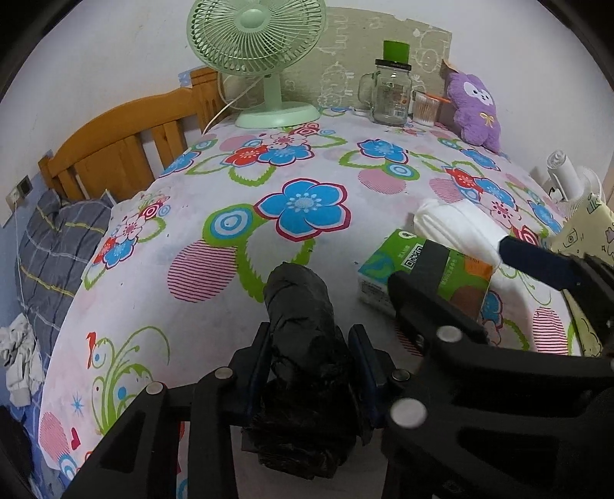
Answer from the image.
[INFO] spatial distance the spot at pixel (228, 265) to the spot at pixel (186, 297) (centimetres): 4
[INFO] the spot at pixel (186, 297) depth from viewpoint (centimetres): 14
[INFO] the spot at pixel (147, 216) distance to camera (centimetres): 21
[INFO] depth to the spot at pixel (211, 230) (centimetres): 19
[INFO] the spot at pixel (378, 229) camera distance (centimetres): 18
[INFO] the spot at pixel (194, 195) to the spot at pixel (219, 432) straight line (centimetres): 24
